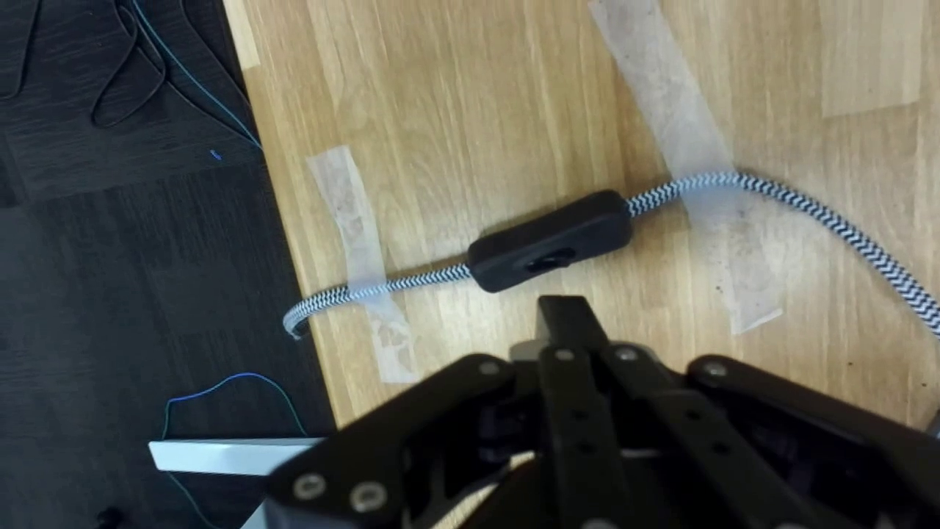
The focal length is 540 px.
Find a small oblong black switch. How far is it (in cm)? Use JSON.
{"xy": [582, 230], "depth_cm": 18.1}
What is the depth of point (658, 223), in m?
0.195
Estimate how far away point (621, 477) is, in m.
0.079
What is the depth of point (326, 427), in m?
1.182
